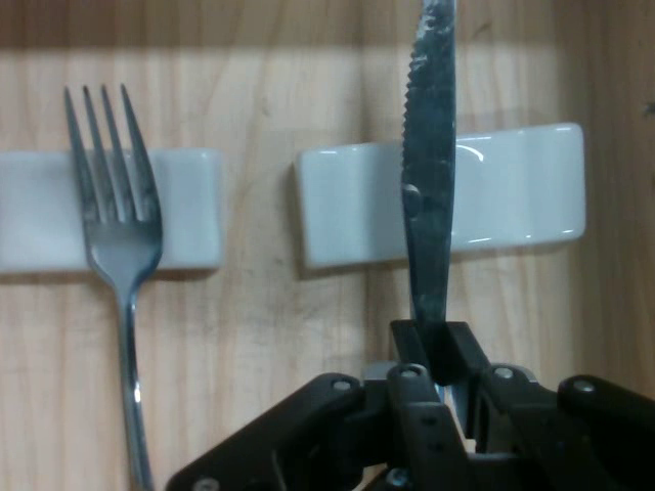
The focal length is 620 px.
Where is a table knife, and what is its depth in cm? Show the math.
Location: (429, 174)
Opposite edges: (403, 163), (455, 165)
Size in the image = sqrt((455 - 403)^2 + (165 - 163)^2) = 52 px
True size: about 1.5 cm
Depth = focal length * true size / size in the image = 620 * 1.5 / 52 = 17.9 cm
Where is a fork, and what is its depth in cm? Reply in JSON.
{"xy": [116, 219], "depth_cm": 21.3}
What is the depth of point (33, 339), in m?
0.228
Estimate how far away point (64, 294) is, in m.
0.229
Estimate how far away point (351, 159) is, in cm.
21.7
